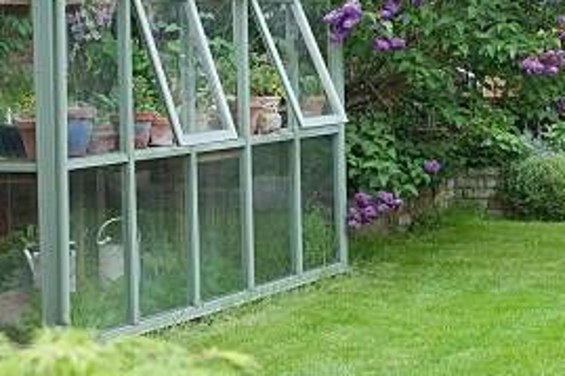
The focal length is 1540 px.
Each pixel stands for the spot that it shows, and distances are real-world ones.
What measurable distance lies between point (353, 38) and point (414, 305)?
2.47 meters

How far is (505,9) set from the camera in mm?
11430

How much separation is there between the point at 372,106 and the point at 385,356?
418cm

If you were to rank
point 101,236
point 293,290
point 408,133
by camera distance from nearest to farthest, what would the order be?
point 101,236 → point 293,290 → point 408,133

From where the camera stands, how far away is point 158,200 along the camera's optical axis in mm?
8658

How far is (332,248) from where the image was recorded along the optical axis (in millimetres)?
10702

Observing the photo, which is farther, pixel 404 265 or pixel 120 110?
pixel 404 265

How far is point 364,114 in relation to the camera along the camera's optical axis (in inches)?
466

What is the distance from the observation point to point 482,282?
10256 millimetres

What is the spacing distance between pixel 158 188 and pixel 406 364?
5.86 feet

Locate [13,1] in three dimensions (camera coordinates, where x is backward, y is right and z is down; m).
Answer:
(-7.75, -1.36, -0.95)

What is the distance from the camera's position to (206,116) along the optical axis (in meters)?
9.12

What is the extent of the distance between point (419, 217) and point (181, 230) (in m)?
4.20

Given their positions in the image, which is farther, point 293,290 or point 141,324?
point 293,290

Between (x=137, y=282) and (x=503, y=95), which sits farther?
(x=503, y=95)

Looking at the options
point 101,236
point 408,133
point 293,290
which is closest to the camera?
point 101,236

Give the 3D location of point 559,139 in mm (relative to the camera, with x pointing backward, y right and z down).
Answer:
(-14507, 2572, -451)

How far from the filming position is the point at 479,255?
37.3 feet

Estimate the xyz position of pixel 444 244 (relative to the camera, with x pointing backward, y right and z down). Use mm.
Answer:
(-11867, 1230, 431)

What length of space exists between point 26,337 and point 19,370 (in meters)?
4.48

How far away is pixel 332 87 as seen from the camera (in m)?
10.6

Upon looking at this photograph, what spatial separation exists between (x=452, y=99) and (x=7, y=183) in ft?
15.5

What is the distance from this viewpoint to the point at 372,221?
1184 cm
